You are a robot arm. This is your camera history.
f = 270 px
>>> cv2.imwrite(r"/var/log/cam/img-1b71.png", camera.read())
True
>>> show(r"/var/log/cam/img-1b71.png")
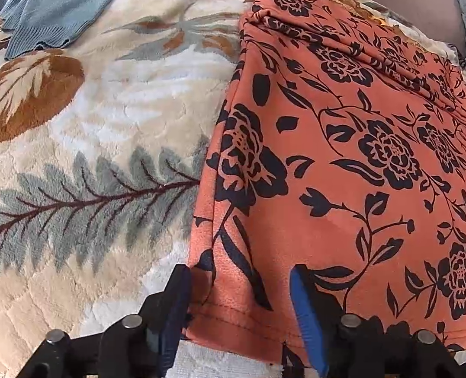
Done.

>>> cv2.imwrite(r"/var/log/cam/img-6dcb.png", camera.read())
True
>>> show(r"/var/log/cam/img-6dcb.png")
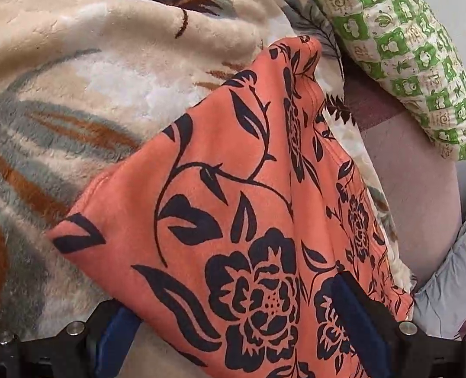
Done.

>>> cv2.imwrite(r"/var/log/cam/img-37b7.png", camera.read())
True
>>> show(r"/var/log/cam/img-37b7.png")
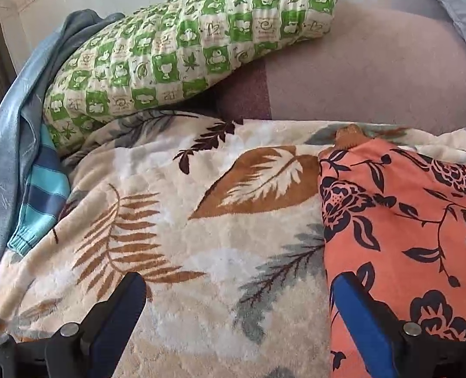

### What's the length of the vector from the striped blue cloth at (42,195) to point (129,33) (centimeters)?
29.1 cm

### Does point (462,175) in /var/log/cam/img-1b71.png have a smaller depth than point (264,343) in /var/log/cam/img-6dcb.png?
no

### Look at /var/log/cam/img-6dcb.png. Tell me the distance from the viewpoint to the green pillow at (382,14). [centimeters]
23.4 cm

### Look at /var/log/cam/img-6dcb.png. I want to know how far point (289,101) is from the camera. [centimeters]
16.6 cm

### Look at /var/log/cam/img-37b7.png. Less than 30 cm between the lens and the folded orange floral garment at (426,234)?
yes

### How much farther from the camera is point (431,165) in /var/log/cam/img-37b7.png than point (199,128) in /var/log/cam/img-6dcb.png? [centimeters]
11.9 cm

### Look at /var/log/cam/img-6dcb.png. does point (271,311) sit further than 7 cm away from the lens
yes

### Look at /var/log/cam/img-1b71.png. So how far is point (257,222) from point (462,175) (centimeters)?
26.9 cm

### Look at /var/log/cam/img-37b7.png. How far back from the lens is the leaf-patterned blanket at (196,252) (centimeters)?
25.2 cm

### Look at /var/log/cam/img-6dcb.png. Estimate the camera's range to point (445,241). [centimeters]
49.4 cm

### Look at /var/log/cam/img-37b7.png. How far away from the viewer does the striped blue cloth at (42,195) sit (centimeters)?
33.7 cm

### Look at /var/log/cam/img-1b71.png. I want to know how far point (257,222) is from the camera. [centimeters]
14.2 cm

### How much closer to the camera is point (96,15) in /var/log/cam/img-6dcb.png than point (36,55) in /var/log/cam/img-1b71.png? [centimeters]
5.9 cm

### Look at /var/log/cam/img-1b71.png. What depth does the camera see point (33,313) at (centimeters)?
10.5 cm

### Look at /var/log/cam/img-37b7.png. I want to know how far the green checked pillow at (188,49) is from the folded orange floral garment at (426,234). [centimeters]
35.5 cm

